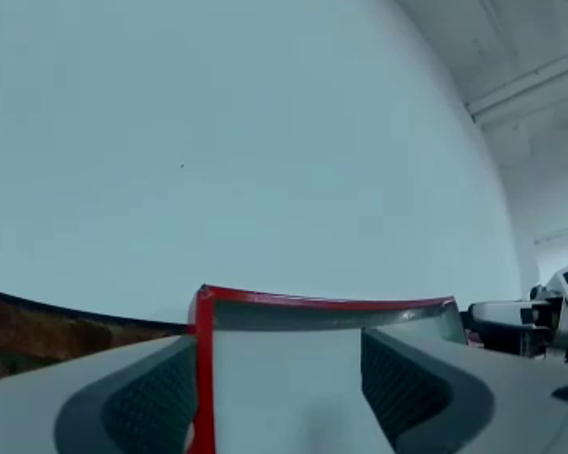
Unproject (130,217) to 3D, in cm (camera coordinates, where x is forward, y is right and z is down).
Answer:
(13.3, -9.5, -0.5)

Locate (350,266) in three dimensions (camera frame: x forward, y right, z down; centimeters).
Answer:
(24.4, 6.9, 4.2)

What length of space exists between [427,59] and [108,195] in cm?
144.6

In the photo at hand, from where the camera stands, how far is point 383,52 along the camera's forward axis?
1.647 feet

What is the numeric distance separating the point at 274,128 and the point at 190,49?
0.11 metres

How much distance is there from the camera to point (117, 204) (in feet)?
0.42

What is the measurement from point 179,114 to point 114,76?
0.193ft

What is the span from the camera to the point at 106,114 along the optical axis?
0.13 meters

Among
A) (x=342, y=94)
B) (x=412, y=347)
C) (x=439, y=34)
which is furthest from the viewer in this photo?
(x=439, y=34)

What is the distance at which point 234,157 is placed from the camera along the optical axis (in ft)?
0.61

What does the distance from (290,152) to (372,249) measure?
14.9 cm

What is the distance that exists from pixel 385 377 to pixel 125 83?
233 millimetres

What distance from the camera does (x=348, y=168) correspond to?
0.28 m

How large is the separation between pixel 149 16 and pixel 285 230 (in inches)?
9.40

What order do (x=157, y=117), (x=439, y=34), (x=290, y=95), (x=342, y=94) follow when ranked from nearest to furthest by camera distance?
(x=157, y=117) → (x=290, y=95) → (x=342, y=94) → (x=439, y=34)

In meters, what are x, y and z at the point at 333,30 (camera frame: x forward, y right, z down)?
(0.359, 0.092, -0.363)

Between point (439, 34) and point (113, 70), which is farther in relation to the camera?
point (439, 34)

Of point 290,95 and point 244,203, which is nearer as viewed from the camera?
point 244,203

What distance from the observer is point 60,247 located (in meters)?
0.10

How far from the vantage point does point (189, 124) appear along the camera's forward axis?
16.8cm

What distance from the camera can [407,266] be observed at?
0.32m

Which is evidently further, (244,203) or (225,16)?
(225,16)

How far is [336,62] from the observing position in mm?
329
